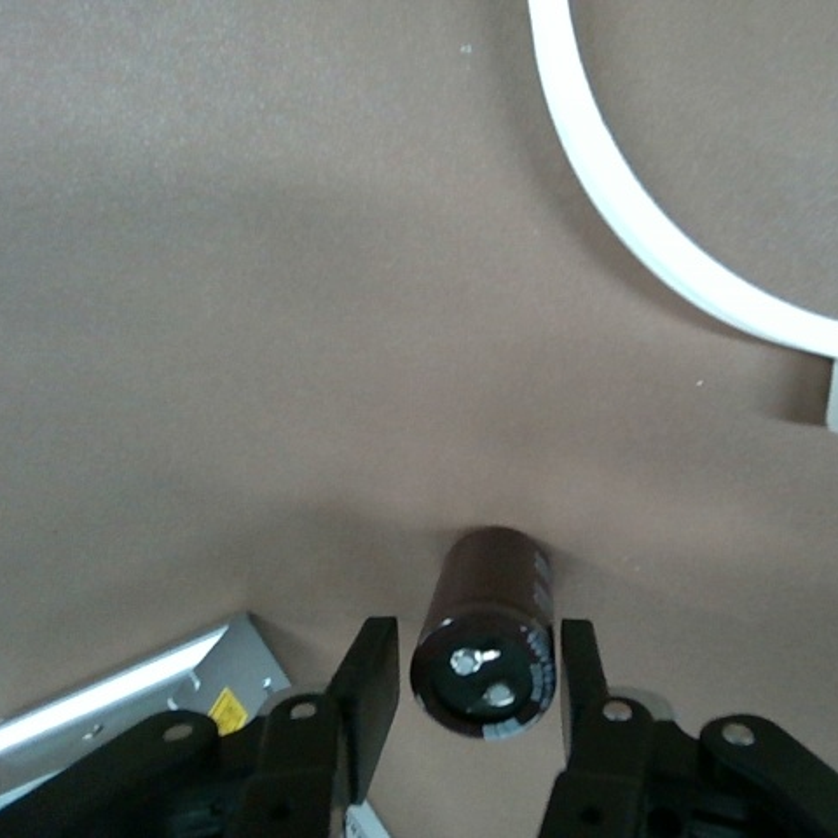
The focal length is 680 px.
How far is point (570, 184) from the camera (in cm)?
15.4
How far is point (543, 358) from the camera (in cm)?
16.5
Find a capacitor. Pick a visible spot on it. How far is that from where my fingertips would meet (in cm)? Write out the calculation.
Where the fingertips would meet: pixel (476, 682), depth ≈ 16.4 cm
Capacitor: pixel (487, 634), depth ≈ 13.2 cm
Forward = object depth − fingertip depth = 13.2 − 16.4 = -3.2 cm
Right of the fingertips ≈ 0.4 cm
Down from the fingertips ≈ -2.2 cm
Distance = √(forward² + right² + down²) = √((-3.2)² + 0.4² + (-2.2)²) = 3.9 cm
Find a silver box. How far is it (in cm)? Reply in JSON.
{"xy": [121, 700], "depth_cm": 17.6}
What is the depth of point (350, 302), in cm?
16.3
